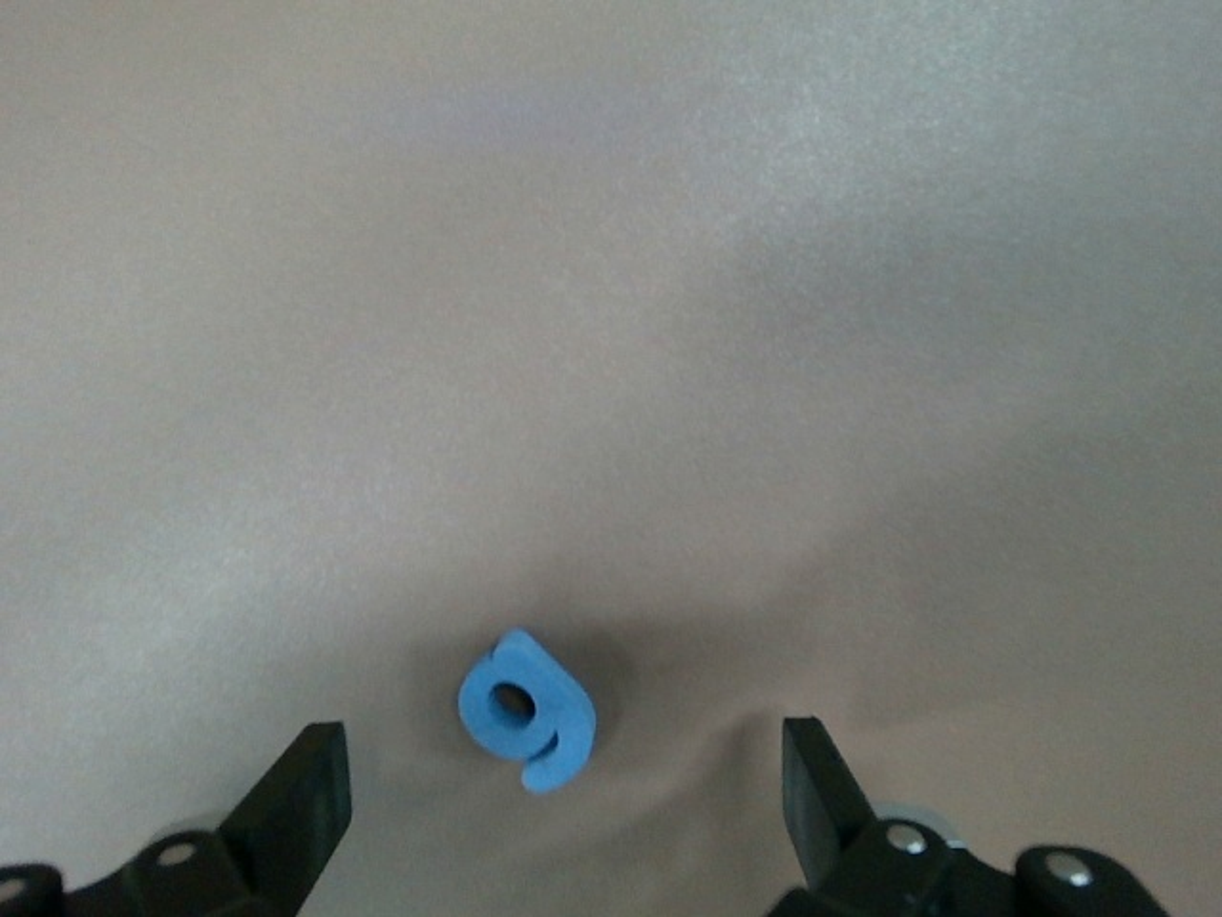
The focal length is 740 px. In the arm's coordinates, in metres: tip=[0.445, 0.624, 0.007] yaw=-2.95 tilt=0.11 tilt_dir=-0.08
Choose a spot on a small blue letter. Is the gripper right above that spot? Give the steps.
Small blue letter: at (527, 709)
Going straight down, the gripper lands at: (566, 730)
Gap right in the picture ~ -0.010 m
Gap up in the picture ~ 0.002 m
Picture right, in the arm's axes = (cos(yaw), sin(yaw)) = (cos(-2.95), sin(-2.95)) = (-0.982, -0.190)
Picture up, in the arm's axes = (-sin(yaw), cos(yaw)) = (0.190, -0.982)
Move = gap right * picture right + gap up * picture up = -0.010 * (-0.982, -0.190) + 0.002 * (0.190, -0.982) = (0.010, 0.000) m
New position = tip + move = (0.445, 0.624) + (0.010, 0.000) = (0.455, 0.624) m
Distance to move = sqrt(0.010**2 + 0.000**2) = 0.010 m
Lined up (within 0.02 m)? 0.010 < 0.02, so yes
